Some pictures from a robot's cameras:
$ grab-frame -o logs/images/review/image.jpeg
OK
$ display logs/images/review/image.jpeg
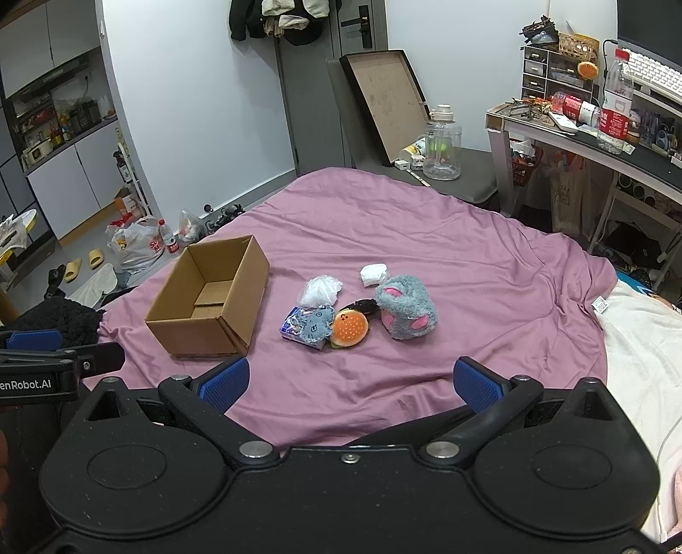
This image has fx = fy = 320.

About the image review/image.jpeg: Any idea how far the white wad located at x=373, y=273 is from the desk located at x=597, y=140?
52.9 centimetres
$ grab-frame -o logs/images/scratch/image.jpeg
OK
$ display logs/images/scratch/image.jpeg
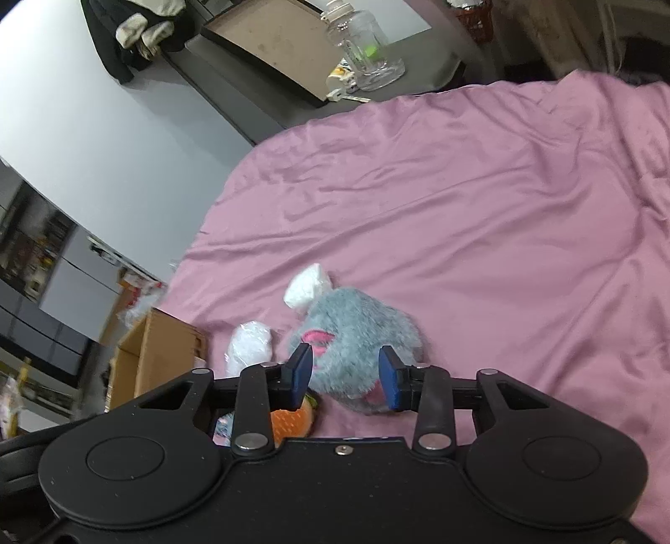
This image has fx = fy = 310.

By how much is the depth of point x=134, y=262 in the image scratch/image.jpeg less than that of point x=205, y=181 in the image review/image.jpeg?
26.3 centimetres
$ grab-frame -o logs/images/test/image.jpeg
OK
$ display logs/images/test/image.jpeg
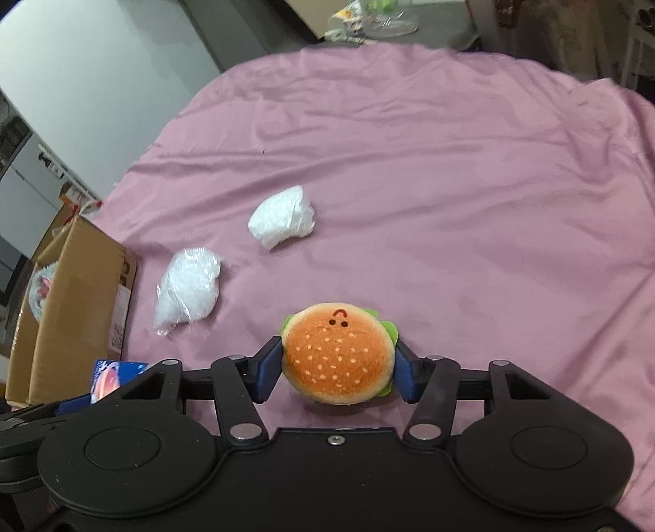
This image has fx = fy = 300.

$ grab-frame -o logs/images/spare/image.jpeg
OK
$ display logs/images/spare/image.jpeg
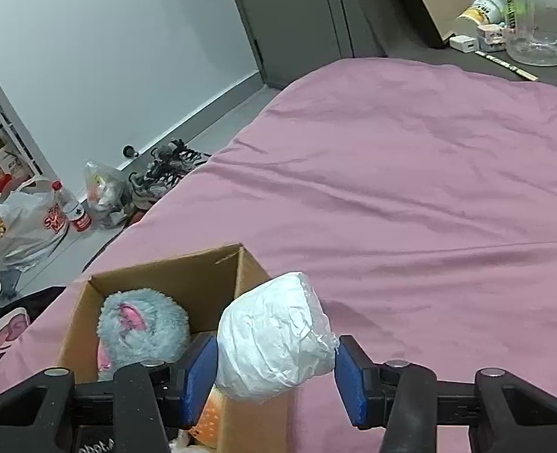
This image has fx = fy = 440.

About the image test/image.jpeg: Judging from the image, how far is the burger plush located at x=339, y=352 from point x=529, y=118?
26.1 centimetres
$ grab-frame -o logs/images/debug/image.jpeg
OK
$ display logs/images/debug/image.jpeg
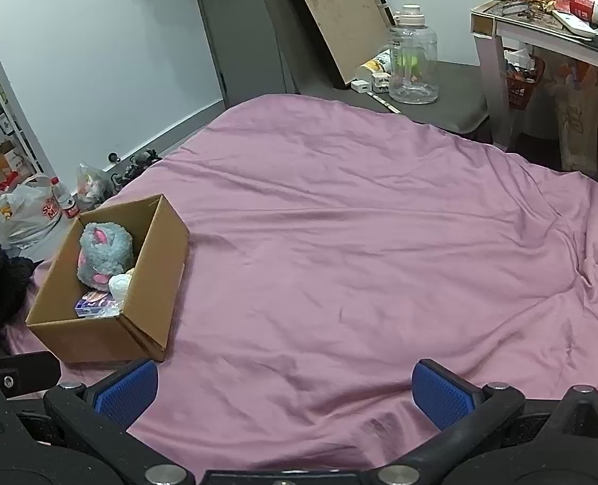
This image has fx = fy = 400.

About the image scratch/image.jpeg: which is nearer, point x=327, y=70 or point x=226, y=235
Point x=226, y=235
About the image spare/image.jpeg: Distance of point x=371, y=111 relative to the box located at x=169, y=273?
34.1 centimetres
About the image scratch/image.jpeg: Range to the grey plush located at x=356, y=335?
18.6 centimetres
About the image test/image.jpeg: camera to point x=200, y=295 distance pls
20.2 centimetres
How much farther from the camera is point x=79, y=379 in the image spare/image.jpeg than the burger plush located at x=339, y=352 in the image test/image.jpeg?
18.7 centimetres
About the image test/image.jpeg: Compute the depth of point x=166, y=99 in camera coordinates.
111.8 centimetres
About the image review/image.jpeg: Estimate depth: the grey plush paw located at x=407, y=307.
40.2 centimetres
